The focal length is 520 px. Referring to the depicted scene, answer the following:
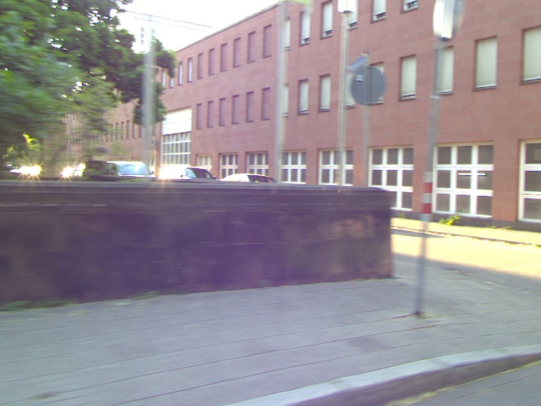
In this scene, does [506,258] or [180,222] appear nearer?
[180,222]

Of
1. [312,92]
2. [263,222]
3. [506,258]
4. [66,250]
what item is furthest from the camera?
[312,92]

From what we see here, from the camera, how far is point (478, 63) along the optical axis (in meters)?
16.1

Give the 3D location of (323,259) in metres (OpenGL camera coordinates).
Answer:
(0.68, -0.69, -6.76)

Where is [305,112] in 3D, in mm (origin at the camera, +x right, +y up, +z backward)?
(1529, 3862, -23022)

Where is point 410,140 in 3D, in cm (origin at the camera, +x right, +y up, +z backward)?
(483, 212, -1828)

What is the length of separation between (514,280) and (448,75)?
34.6 ft

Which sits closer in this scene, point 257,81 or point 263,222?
point 263,222

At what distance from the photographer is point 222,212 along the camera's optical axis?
5.93 m

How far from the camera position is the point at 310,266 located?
6651mm

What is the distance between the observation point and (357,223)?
7.08m

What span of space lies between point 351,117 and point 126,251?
16344 mm

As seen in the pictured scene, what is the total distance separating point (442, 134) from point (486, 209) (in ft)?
8.89

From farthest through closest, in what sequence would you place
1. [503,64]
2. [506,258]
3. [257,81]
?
[257,81]
[503,64]
[506,258]

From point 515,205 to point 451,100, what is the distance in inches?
148

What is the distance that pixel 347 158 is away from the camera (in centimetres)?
2111

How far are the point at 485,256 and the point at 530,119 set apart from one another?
6.50 m

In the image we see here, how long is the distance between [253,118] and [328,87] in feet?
19.5

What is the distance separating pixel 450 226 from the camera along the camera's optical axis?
15.2m

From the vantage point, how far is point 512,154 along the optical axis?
15.2 metres

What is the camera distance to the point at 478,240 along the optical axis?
40.9 ft

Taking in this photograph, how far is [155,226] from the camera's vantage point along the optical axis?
5.50 meters

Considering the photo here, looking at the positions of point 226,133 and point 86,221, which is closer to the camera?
point 86,221
